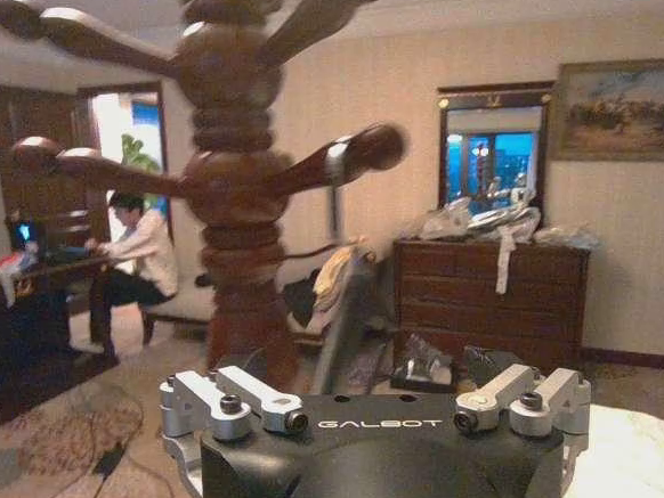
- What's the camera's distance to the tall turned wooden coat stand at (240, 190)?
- 351 millimeters.
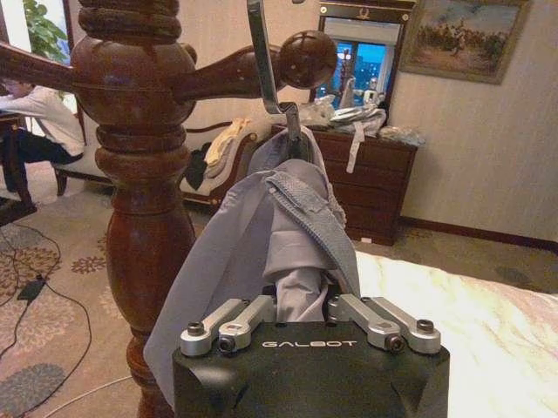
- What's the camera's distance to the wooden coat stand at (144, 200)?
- 274 millimeters.
